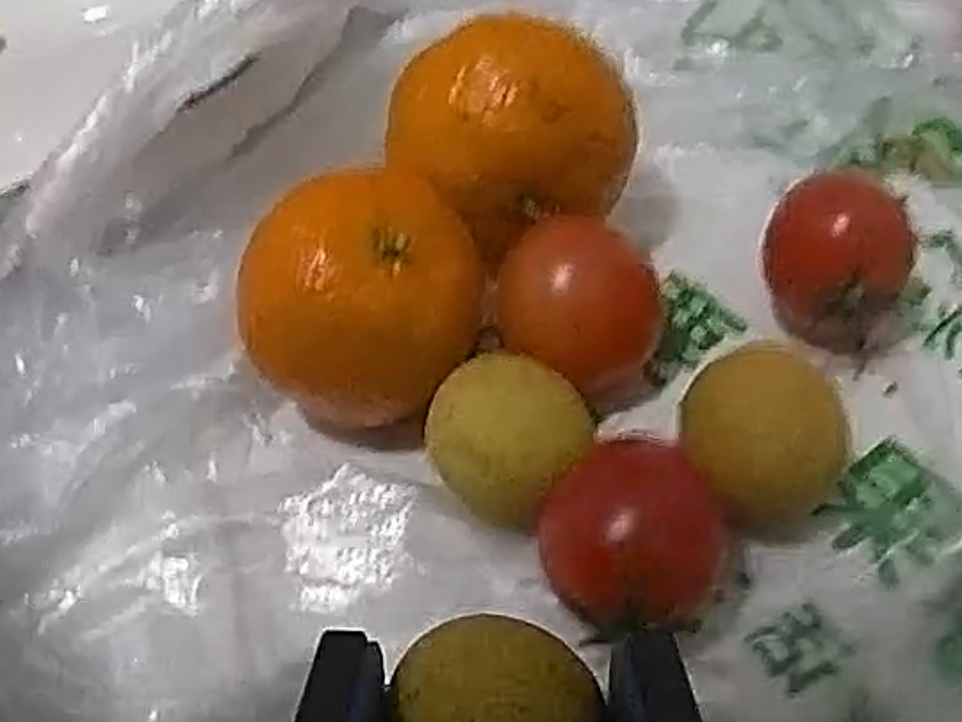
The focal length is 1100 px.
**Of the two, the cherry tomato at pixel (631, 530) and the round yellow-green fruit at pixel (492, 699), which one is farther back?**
cherry tomato

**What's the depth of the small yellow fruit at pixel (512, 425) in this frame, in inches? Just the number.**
6.1

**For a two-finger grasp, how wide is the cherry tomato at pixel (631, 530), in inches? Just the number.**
1.0

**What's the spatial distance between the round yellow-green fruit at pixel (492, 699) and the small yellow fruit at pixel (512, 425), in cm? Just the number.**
5.1

